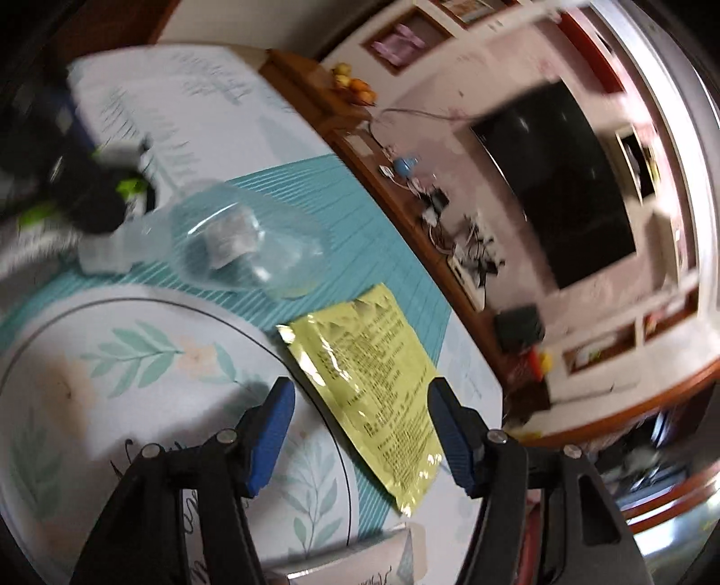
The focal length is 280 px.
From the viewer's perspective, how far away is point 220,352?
12.1 centimetres

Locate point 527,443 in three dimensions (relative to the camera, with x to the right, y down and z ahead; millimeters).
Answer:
(1179, 943, 1534)

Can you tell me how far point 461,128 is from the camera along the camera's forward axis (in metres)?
1.12

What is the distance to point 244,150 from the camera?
0.18m

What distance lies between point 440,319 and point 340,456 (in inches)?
7.85

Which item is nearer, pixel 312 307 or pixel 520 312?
pixel 312 307

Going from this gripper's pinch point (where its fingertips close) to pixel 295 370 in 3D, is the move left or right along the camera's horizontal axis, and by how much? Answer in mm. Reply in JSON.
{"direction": "left", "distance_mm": 38}

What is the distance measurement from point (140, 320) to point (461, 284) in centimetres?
135.5

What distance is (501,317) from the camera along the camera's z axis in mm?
1556

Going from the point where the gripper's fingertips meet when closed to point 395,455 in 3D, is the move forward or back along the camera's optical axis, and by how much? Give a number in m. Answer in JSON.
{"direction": "forward", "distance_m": 0.024}

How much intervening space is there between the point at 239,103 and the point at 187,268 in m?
0.20

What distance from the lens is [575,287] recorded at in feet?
4.40

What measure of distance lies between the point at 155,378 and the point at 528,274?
1.76 meters

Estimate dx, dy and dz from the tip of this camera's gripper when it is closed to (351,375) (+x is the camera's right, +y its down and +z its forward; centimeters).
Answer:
(-0.7, 0.3, 3.4)

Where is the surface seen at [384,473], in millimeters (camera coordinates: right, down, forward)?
(13, 95, 140)

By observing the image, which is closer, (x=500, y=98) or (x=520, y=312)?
(x=500, y=98)

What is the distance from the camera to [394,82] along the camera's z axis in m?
1.00

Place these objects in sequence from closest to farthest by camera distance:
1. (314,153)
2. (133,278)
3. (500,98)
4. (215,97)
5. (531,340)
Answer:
1. (133,278)
2. (215,97)
3. (314,153)
4. (500,98)
5. (531,340)

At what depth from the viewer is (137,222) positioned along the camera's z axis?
2.85 inches

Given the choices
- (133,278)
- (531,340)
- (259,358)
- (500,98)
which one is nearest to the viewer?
(133,278)

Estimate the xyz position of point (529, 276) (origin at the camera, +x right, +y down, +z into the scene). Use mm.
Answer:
(1023, -202, 1446)

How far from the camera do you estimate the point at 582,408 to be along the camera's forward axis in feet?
4.51

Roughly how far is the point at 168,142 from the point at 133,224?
0.11m

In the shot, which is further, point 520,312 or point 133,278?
point 520,312

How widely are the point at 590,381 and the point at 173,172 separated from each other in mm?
2290

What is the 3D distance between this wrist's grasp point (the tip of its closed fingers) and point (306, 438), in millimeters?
45

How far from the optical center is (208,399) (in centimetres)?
10.7
